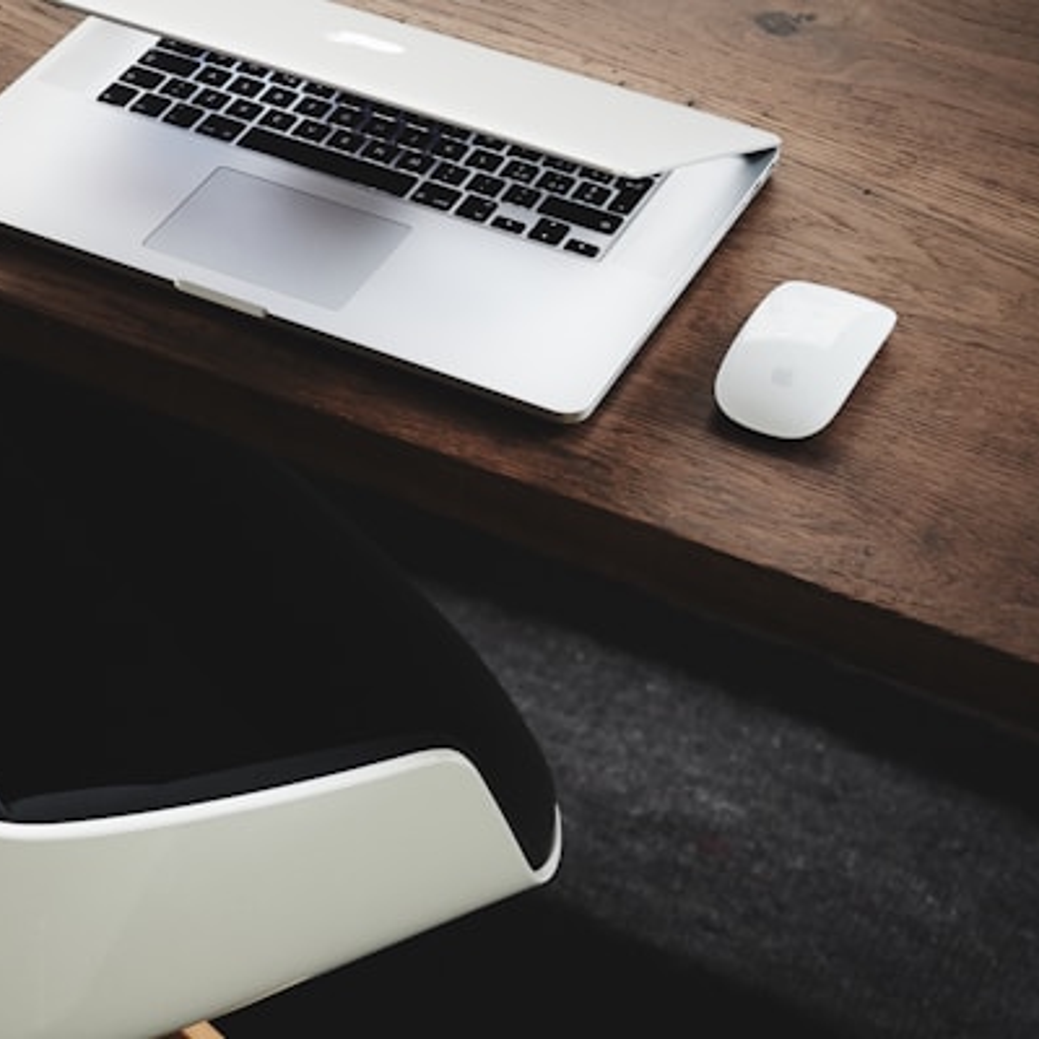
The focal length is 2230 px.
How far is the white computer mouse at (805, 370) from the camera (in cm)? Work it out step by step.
Endpoints: (842, 289), (750, 432)
True span ≈ 7.9 cm
Apparent span = √((842 − 750)² + (432 − 289)²) = 170 px
Distance from the camera = focal length × true span / apparent span = 2230 × 7.9 / 170 = 103.6 cm
